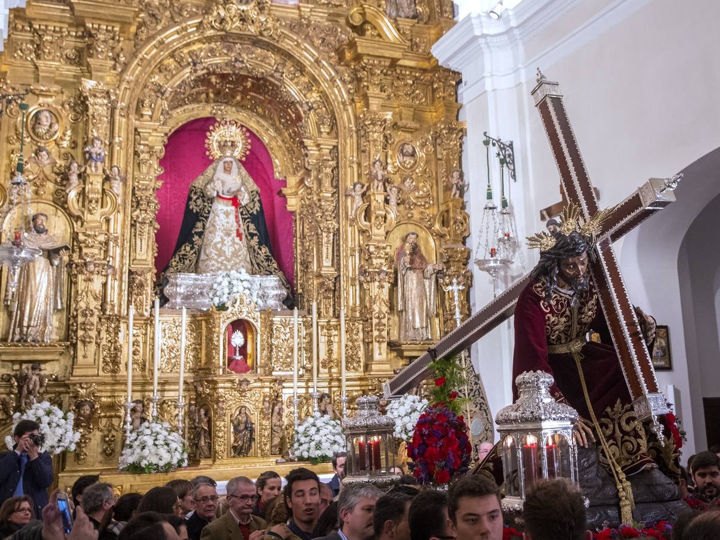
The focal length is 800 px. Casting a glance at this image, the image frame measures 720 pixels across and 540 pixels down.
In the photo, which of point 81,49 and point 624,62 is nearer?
point 624,62

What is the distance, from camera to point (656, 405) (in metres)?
4.17

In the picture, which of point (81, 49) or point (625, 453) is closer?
point (625, 453)

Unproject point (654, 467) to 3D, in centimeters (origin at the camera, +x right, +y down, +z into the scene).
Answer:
(154, 103, 416)

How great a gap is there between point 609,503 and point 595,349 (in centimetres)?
105

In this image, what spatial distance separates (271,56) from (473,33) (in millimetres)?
3327

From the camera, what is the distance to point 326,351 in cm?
1204

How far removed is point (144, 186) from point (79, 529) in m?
8.23

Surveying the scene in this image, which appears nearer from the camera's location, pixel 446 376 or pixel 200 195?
pixel 446 376

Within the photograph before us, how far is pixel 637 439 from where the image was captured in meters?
4.16

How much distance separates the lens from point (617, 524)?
384cm

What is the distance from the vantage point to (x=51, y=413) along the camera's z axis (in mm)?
9347

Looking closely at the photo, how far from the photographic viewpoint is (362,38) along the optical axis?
12.4 meters

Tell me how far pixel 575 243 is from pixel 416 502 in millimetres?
1834

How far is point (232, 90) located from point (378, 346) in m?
4.84

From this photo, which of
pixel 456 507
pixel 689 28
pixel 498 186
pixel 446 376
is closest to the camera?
pixel 456 507

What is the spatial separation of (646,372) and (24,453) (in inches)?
193

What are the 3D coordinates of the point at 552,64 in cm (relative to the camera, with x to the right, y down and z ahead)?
(253, -270, 1044)

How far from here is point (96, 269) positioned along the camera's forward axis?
10.8 metres

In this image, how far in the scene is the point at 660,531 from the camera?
3.61m

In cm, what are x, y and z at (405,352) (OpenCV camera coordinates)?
(70, 126, 1214)

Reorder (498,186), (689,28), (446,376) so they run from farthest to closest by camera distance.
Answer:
(498,186)
(689,28)
(446,376)

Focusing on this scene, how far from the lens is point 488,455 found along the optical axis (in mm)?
4381
